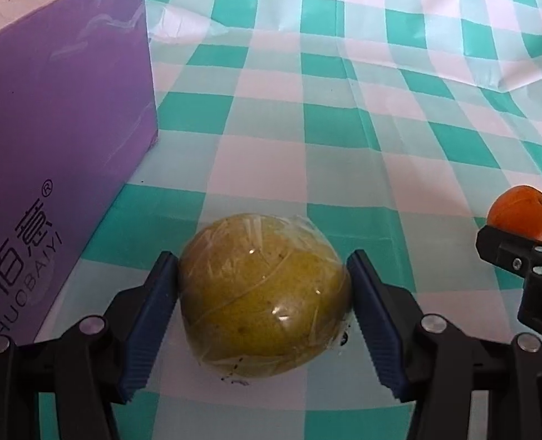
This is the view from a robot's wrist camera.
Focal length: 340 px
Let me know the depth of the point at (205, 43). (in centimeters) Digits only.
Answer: 34.1
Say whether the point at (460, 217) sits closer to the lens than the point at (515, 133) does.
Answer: Yes.
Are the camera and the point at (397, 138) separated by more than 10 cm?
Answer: Yes.
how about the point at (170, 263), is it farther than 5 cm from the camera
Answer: Yes.
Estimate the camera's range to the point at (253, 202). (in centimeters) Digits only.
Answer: 19.1
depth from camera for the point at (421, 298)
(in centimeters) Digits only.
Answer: 15.7
